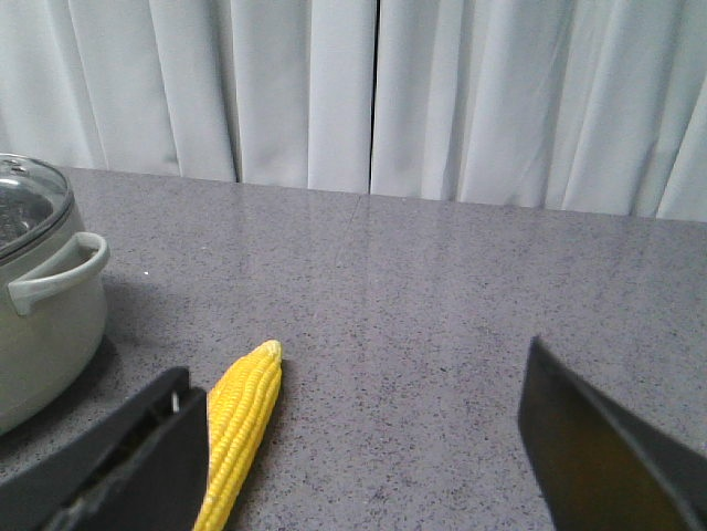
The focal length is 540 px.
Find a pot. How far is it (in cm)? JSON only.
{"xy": [52, 260], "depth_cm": 36.3}
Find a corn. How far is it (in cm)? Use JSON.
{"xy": [241, 401], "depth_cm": 36.3}
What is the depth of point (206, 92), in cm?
74.3
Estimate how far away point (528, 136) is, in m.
0.710
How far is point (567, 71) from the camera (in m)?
0.673
